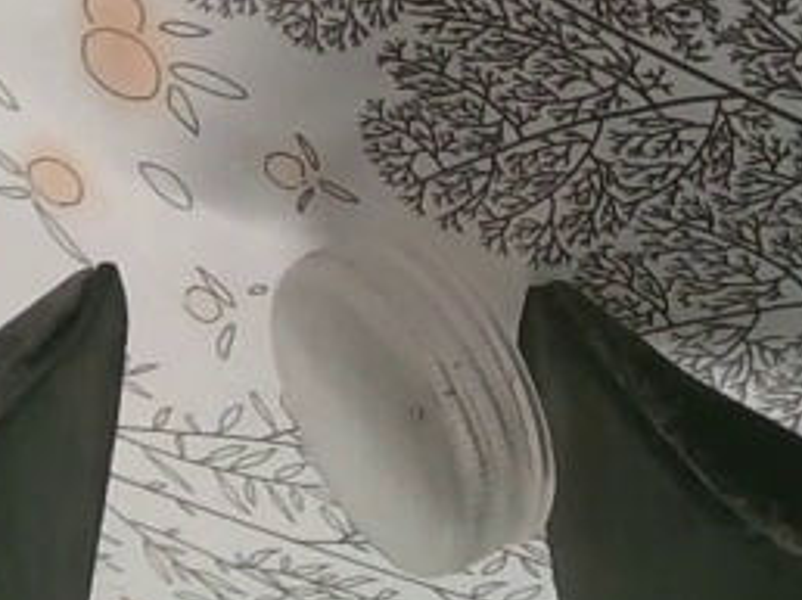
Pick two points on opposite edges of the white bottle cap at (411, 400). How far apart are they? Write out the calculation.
Actual size ≈ 4.3 cm
Endpoints: (349, 250), (478, 560)
Apparent size = √((478 − 349)² + (560 − 250)²) = 336 px
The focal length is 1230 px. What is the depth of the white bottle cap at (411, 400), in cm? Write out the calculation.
Distance = focal length × actual size ÷ apparent size = 1230 × 4.3 ÷ 336 = 15.7 cm
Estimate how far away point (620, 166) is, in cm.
13.6
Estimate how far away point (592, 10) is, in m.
0.128
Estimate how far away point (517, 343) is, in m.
0.152
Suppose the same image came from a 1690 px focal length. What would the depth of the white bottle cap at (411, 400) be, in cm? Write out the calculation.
Distance = focal length × actual size ÷ apparent size = 1690 × 4.3 ÷ 336 = 21.6 cm
